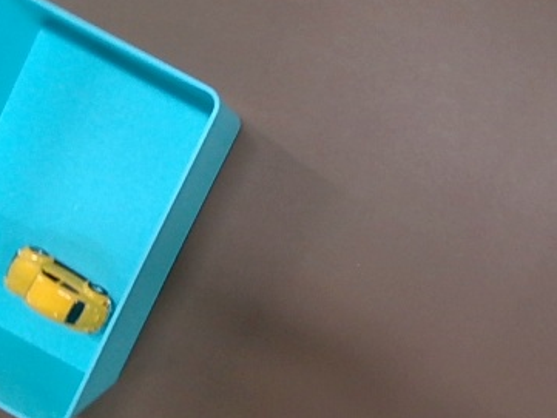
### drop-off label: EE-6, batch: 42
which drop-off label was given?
The drop-off label is EE-6.

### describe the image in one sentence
A yellow toy car sits in a turquoise bin at the left, on an otherwise empty brown surface.

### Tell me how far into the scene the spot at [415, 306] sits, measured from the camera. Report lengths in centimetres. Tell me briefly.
The camera depth at the spot at [415, 306] is 55.6 cm.

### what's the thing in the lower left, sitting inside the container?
It's a small yellow toy car.

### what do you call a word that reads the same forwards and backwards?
a palindrome

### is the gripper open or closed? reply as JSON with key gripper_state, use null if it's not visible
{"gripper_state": null}

